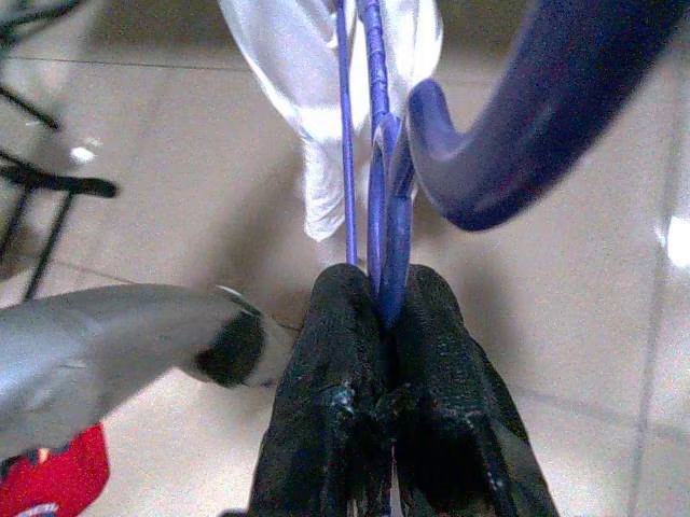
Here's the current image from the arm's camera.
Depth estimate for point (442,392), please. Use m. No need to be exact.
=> 0.06
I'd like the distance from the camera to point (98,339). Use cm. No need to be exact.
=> 30
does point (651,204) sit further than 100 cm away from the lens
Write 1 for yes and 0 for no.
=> 0
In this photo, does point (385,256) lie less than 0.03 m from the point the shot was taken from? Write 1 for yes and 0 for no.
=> 0
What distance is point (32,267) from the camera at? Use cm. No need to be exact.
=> 105
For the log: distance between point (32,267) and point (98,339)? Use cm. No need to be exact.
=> 94
